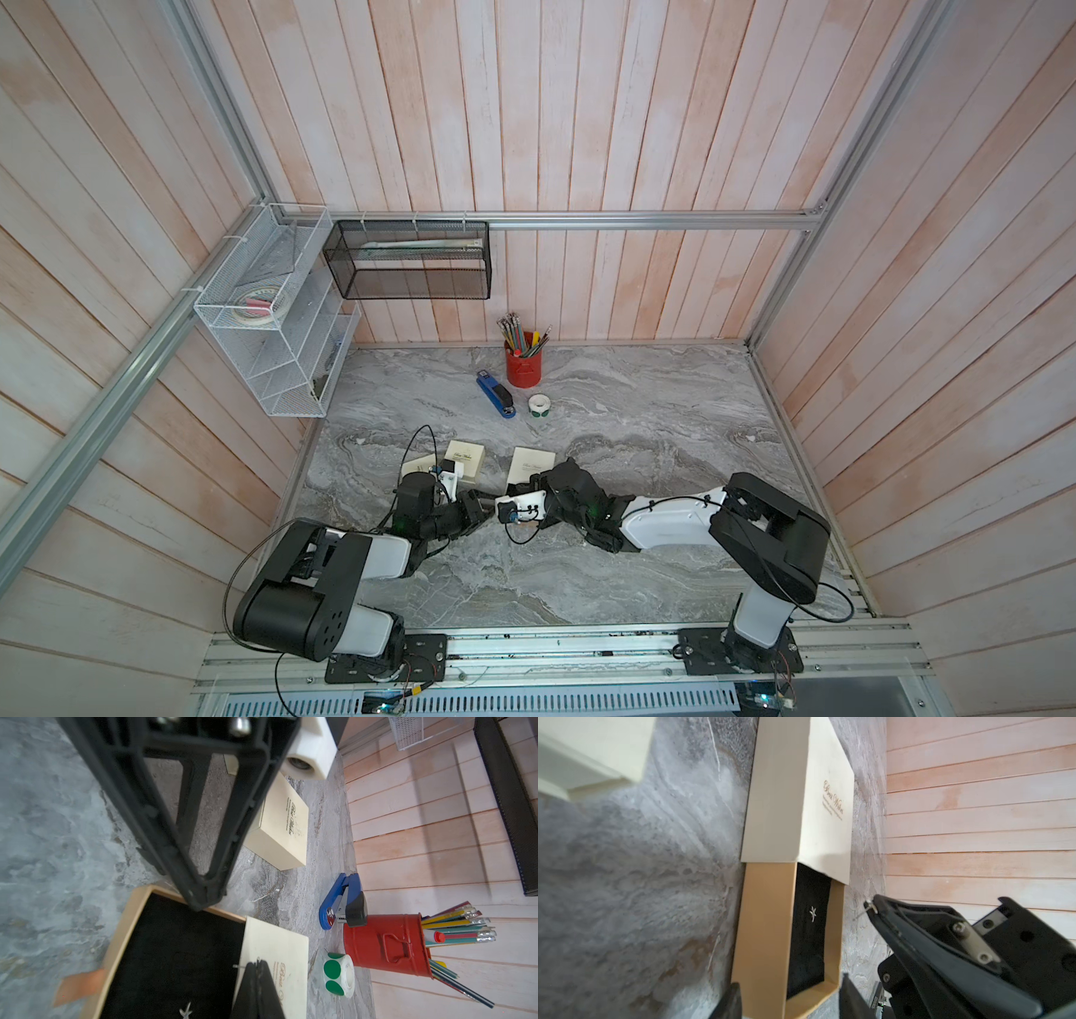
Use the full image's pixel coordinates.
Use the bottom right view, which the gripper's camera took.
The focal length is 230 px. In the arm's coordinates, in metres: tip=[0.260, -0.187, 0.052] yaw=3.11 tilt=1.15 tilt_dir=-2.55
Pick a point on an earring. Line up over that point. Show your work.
Earring: at (813, 915)
Spot straight below the gripper: (721, 972)
Error right in the picture: about 0.062 m
Error up in the picture: about 0.020 m
Picture right, in the arm's axes = (cos(yaw), sin(yaw)) = (cos(3.11), sin(3.11)) = (-1.000, 0.032)
Picture up, in the arm's axes = (-sin(yaw), cos(yaw)) = (-0.032, -1.000)
Move = error right * picture right + error up * picture up = 0.062 * (-1.000, 0.032) + 0.020 * (-0.032, -1.000) = (-0.063, -0.018) m
Target = tip + move = (0.260, -0.187) + (-0.063, -0.018) = (0.197, -0.205) m
Length of the move = sqrt((-0.063)^2 + (-0.018)^2) = 0.066 m
Lined up before the move (within 0.02 m)? 0.066 >= 0.02, so no
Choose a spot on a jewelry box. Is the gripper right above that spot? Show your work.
Jewelry box: at (798, 788)
Spot straight below the gripper: (721, 972)
Error right in the picture: about 0.013 m
Error up in the picture: about 0.083 m
Picture right, in the arm's axes = (cos(yaw), sin(yaw)) = (cos(3.11), sin(3.11)) = (-1.000, 0.032)
Picture up, in the arm's axes = (-sin(yaw), cos(yaw)) = (-0.032, -1.000)
Move = error right * picture right + error up * picture up = 0.013 * (-1.000, 0.032) + 0.083 * (-0.032, -1.000) = (-0.016, -0.083) m
Target = tip + move = (0.260, -0.187) + (-0.016, -0.083) = (0.244, -0.270) m
Length of the move = sqrt((-0.016)^2 + (-0.083)^2) = 0.085 m
Lined up (within 0.02 m)? 0.085 >= 0.02, so no
